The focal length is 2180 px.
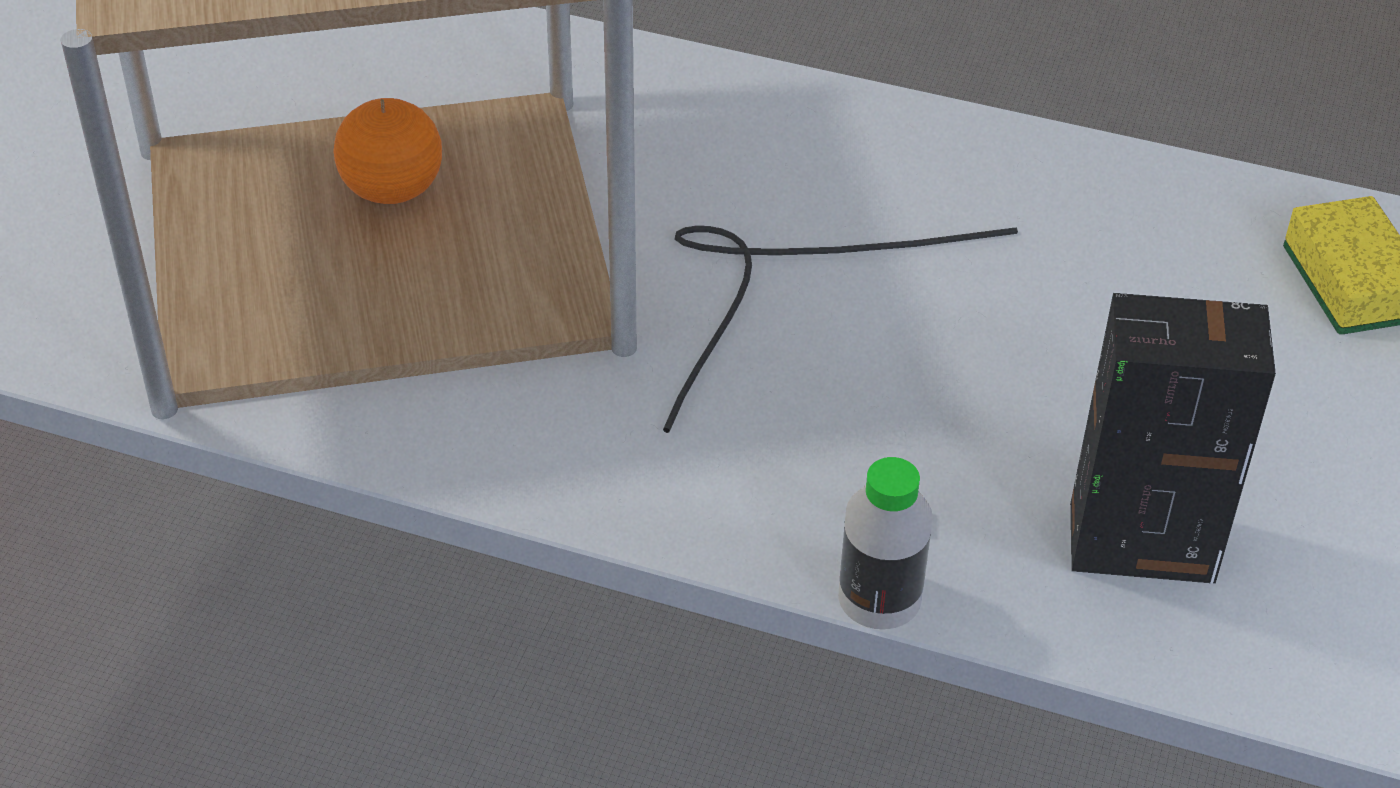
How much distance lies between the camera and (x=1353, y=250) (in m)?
1.479

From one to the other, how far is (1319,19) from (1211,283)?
1.696 metres

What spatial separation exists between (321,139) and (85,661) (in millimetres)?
891

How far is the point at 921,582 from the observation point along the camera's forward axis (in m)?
1.282

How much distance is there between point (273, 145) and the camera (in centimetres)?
158.0

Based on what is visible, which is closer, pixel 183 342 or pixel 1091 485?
pixel 1091 485

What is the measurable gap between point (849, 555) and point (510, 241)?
0.384 m

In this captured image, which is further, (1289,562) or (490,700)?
(490,700)

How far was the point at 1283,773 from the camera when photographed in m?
1.256

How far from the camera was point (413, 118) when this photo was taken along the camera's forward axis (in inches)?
59.08

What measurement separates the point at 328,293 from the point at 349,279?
19mm

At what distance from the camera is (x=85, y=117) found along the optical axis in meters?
1.229

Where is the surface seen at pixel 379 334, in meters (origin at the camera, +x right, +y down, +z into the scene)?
(-0.212, -0.039, 1.445)

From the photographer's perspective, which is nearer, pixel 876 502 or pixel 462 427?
pixel 876 502

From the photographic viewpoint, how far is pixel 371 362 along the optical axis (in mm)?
1426

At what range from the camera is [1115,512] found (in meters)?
1.284

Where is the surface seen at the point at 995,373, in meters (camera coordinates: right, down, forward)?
(0.196, -0.014, 1.444)
